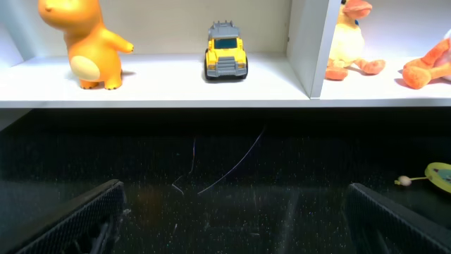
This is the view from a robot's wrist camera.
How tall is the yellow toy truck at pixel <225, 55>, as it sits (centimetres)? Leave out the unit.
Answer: 6.4
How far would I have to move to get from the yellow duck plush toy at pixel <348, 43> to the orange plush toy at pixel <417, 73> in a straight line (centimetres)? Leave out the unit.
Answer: 9.2
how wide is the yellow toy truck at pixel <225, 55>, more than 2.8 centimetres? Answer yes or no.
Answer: yes
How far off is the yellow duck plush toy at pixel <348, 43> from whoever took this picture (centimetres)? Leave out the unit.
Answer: 32.4
